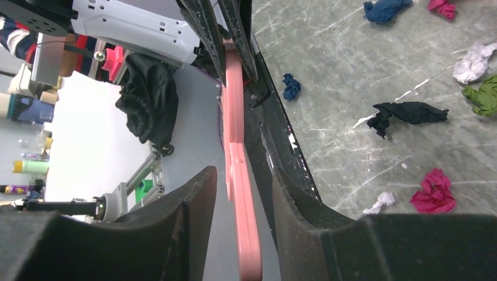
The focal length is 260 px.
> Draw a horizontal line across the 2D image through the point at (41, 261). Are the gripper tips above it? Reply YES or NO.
YES
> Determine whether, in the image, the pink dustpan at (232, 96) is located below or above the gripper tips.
above
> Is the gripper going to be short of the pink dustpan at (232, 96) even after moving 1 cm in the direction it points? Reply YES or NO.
YES
